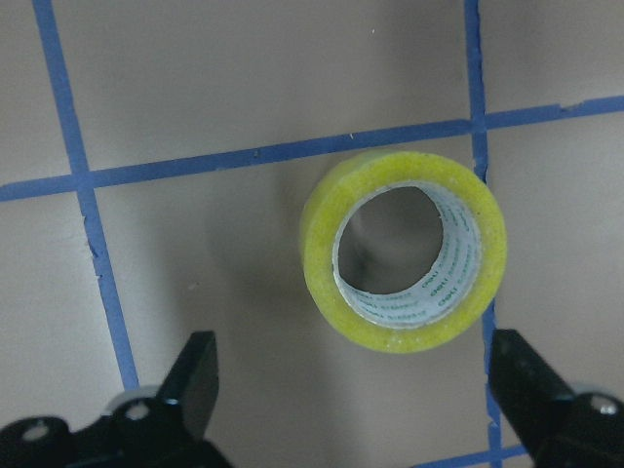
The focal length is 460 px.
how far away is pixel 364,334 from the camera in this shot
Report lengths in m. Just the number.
0.253
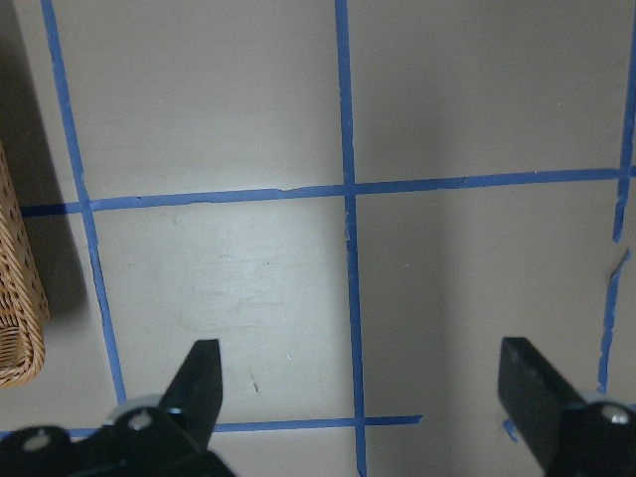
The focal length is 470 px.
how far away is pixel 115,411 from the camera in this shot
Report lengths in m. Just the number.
0.477
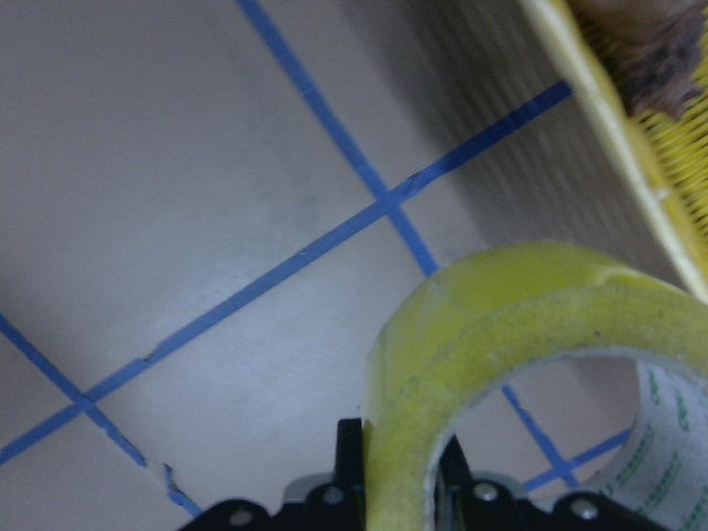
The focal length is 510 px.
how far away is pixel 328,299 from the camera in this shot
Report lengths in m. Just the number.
0.322
